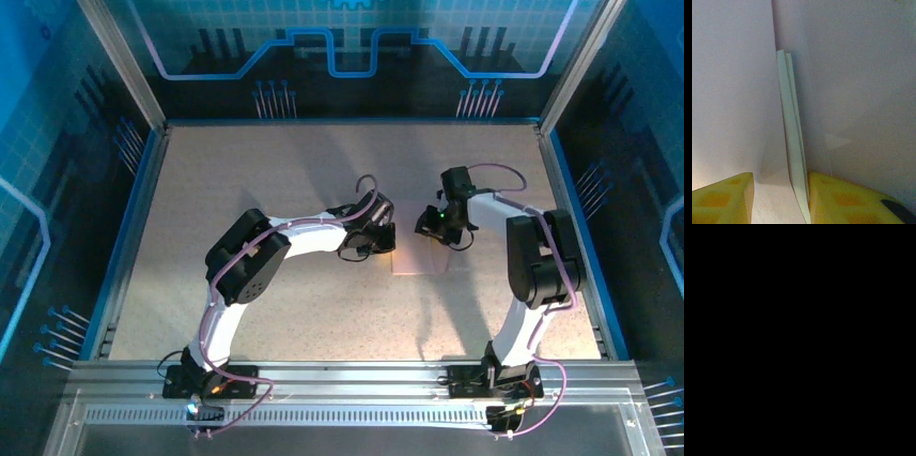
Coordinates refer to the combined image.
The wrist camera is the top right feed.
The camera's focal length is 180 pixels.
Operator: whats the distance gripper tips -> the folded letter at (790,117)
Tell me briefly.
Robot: 1.4 in.
